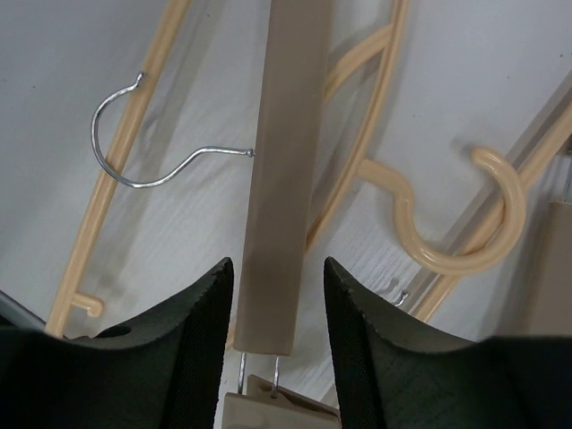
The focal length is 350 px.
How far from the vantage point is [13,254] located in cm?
19.2

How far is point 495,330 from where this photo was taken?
0.20m

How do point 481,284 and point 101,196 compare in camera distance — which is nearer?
point 101,196

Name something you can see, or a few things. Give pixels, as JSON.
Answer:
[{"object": "pale curved coat hanger", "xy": [380, 175]}]

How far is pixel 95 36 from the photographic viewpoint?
181mm

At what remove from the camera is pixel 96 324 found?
19.6cm

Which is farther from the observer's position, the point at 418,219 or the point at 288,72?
the point at 418,219

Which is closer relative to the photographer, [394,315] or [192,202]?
[394,315]

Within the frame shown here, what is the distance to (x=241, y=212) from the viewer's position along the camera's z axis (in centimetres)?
18.9

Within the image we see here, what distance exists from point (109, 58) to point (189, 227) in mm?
97

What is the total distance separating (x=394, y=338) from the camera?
0.230ft

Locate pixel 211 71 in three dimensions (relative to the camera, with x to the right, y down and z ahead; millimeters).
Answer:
(-39, -75, 182)

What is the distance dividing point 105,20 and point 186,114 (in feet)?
0.21

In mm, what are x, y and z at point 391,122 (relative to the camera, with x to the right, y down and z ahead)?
(56, -49, 185)

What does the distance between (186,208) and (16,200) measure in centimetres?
9.4

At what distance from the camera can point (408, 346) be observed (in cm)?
6.3

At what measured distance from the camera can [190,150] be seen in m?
0.19

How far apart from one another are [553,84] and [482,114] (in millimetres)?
40
